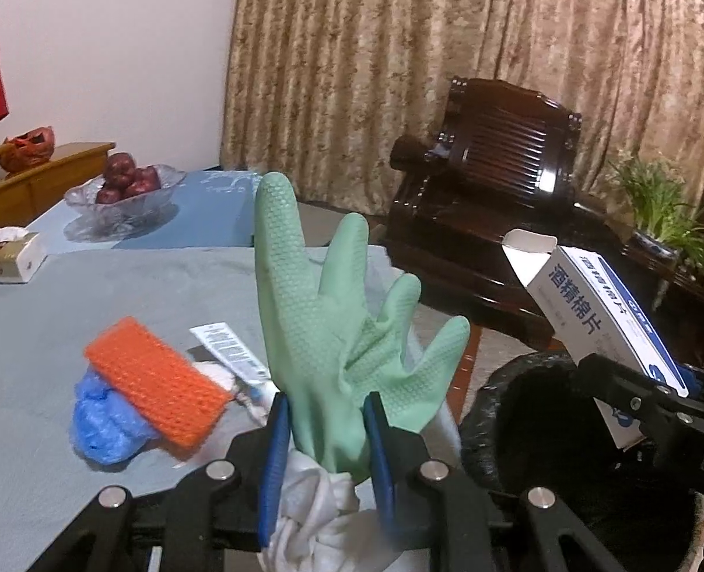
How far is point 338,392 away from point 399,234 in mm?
1270

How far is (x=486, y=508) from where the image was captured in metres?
0.06

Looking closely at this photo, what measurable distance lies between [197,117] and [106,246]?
6.346 feet

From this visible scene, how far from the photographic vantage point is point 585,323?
5.59 inches

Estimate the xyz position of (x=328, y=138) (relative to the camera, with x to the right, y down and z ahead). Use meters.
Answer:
(-0.138, -0.928, 2.123)

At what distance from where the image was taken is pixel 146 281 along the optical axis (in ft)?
1.46

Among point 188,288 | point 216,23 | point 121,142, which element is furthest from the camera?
point 216,23

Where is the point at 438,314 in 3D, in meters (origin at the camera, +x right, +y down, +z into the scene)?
(0.338, 0.109, 1.375)

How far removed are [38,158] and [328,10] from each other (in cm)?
178.7

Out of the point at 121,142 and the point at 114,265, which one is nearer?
the point at 114,265

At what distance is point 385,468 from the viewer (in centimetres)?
8.0

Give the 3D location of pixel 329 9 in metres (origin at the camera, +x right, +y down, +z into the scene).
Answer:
(-0.102, -1.707, 1.721)

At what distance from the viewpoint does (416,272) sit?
1.37 meters

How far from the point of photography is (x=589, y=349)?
138 millimetres

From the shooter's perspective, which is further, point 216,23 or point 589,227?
point 216,23

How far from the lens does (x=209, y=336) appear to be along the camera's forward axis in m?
0.33

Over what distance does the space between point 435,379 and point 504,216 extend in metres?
1.62

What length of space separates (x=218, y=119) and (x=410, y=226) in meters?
1.77

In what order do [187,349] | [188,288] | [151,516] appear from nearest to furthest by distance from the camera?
[151,516] → [187,349] → [188,288]

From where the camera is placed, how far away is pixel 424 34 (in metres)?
1.62

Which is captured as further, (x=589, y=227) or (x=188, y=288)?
(x=589, y=227)

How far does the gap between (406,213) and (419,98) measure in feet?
3.17

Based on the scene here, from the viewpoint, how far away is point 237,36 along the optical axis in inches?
77.72
